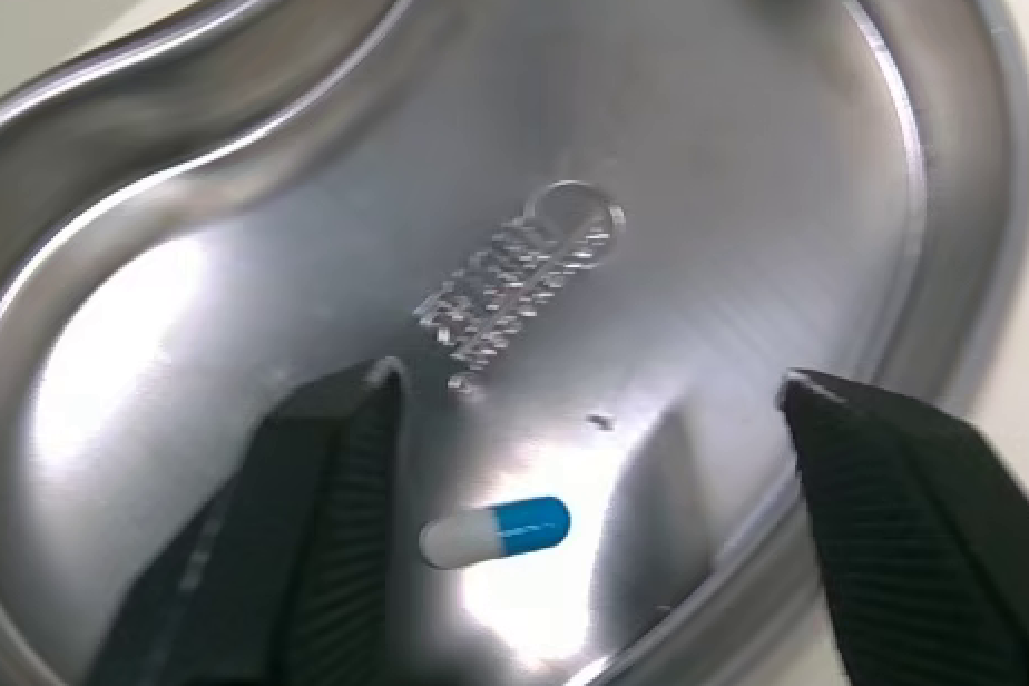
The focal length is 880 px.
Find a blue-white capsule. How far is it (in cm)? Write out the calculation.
Location: (495, 531)
Endpoints: (419, 548), (570, 516)
Apparent size = √((570 − 419)² + (548 − 516)²) = 154 px
True size ≈ 2.2 cm
Distance = focal length × true size ÷ apparent size = 880 × 2.2 ÷ 154 = 12.6 cm
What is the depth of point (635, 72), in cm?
15.0
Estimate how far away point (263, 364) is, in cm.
12.8
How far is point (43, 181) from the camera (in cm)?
12.1
